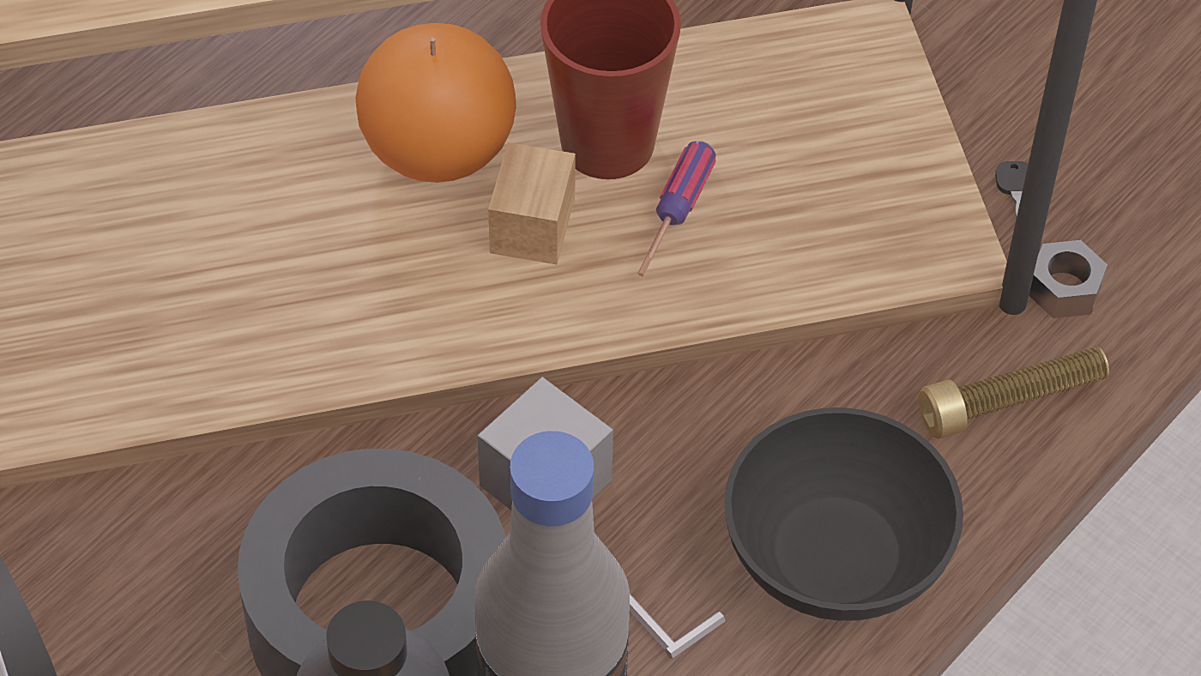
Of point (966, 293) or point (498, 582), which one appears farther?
point (966, 293)

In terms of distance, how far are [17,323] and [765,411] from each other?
0.350 m

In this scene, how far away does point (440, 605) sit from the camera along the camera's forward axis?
123.4 cm

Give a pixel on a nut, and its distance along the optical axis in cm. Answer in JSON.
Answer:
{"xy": [1075, 265], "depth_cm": 133.8}

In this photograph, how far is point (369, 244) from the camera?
4.368 ft

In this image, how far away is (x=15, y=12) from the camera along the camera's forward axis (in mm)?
1045

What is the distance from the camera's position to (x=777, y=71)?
1.398 m

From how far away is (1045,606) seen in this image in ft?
7.123

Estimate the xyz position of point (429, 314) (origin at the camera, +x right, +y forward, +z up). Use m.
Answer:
(-0.080, 1.308, 0.011)

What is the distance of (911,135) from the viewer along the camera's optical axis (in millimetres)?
1375

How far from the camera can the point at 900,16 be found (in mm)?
1420

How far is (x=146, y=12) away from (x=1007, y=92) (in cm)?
52.3

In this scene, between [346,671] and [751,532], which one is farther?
[751,532]

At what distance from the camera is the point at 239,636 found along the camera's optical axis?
1223 millimetres

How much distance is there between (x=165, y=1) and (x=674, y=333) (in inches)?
13.59

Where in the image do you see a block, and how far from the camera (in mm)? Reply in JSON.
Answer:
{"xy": [532, 203], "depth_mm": 1304}

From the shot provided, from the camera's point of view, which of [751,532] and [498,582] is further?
[751,532]

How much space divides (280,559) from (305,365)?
129 mm

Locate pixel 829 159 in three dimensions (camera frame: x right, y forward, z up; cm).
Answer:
(11.2, 136.5, 8.7)
